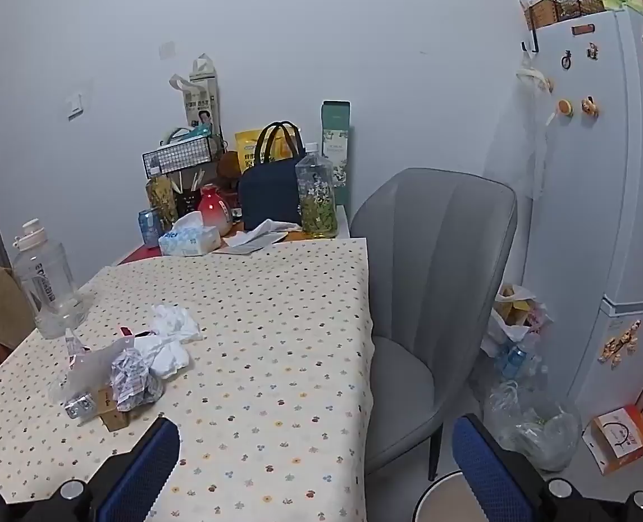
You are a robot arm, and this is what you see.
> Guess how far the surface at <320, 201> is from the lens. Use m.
0.808 metres.
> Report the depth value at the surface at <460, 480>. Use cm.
52.8 centimetres.
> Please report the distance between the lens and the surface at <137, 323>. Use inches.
21.1 inches.
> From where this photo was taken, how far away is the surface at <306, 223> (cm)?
83.9 centimetres.
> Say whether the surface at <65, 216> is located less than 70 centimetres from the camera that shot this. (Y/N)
N.
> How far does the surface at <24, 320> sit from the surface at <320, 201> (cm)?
80.3 centimetres.
